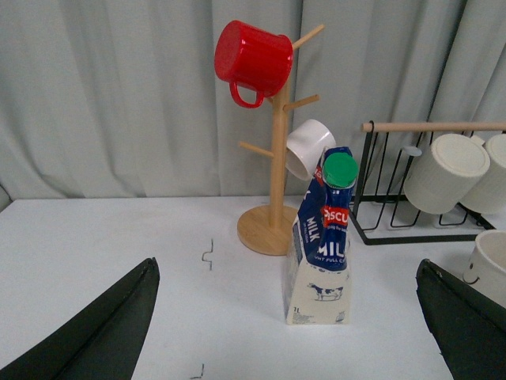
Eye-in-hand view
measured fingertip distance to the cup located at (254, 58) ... 289 mm
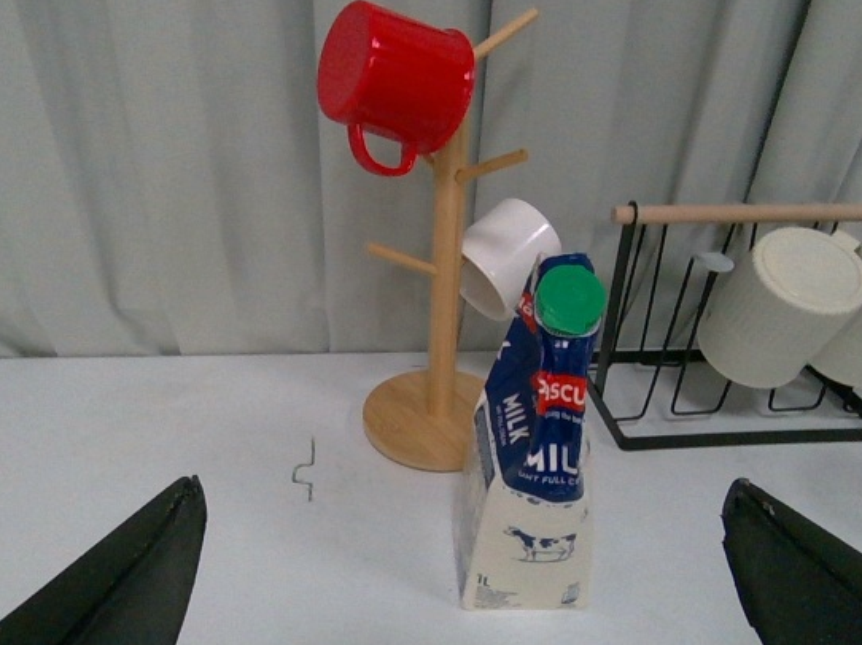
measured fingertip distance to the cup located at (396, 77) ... 289 mm
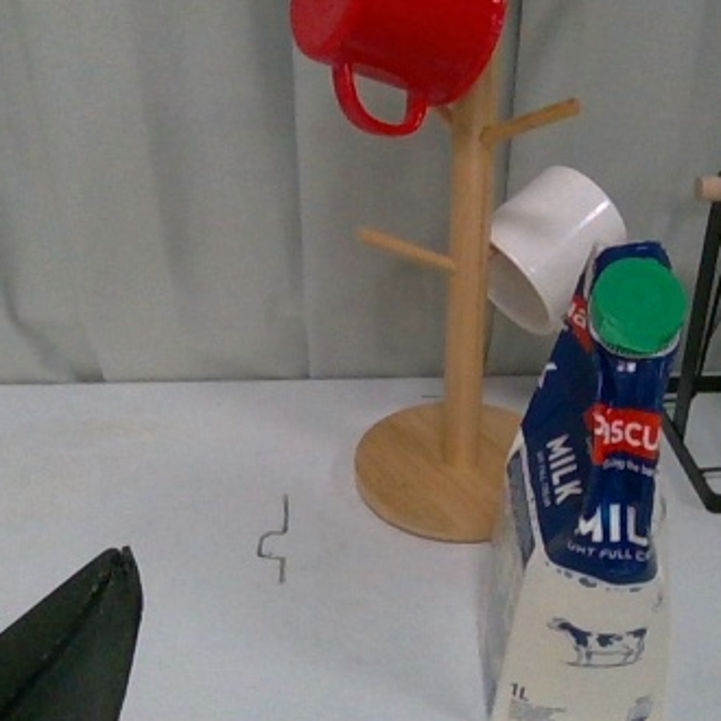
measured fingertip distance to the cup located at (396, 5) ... 289 mm
